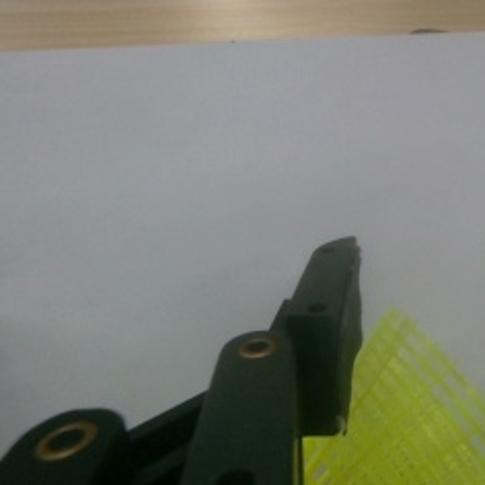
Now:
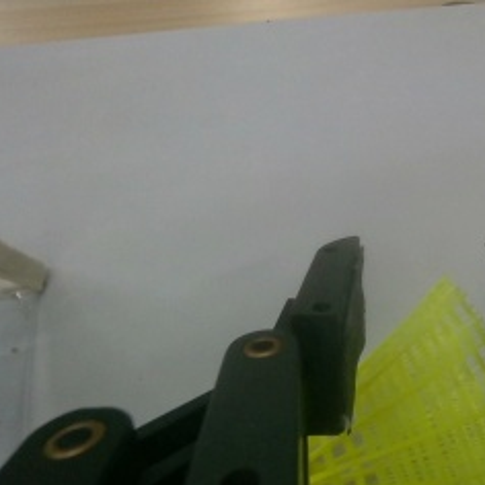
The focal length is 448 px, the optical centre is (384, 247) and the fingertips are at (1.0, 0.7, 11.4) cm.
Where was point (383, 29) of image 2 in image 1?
[365, 51]
